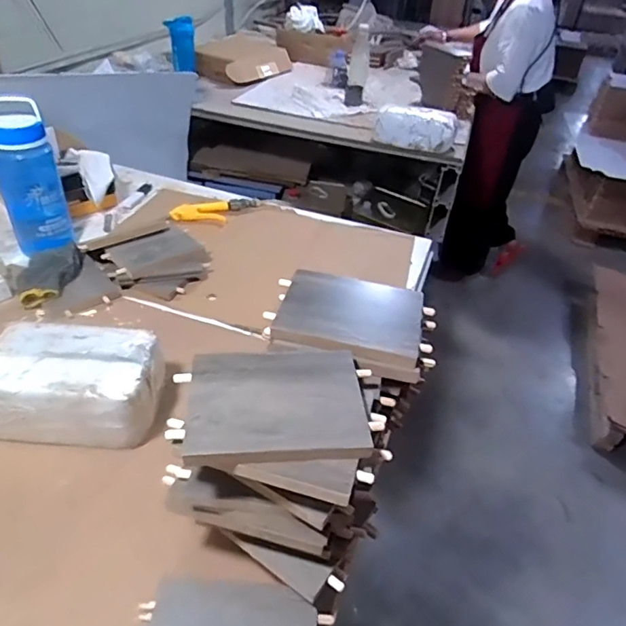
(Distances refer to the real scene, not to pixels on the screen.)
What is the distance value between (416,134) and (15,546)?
1492mm

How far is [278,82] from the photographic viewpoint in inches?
79.47

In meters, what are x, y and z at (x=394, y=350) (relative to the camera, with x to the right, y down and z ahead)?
(0.082, 0.038, 0.503)

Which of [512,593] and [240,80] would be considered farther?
[240,80]

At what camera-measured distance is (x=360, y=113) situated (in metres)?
1.842

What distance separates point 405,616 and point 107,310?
1.142 metres

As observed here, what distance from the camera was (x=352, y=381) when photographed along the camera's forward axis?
0.462 m

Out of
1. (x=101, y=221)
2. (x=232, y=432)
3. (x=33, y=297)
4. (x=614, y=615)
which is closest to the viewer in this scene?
(x=232, y=432)

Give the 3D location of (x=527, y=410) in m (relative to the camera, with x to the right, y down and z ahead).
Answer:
(0.874, 0.396, 2.023)

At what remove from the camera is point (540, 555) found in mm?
1611

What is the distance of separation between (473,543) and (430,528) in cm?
14.8

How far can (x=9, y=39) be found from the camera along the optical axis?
59.11 inches

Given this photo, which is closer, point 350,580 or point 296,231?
point 296,231

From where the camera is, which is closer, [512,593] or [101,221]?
[101,221]

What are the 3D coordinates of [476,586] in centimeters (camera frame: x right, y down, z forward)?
(48.7, 81.8, 148.5)

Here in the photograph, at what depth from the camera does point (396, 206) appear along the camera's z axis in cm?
207.2

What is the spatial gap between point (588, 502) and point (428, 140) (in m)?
1.356

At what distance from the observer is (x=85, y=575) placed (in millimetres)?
474

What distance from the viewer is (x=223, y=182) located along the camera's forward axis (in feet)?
6.768

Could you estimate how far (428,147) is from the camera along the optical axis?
1.606 m

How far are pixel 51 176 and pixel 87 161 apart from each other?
0.160 m

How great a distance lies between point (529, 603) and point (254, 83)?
2.107m

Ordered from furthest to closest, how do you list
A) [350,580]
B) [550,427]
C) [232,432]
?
1. [550,427]
2. [350,580]
3. [232,432]
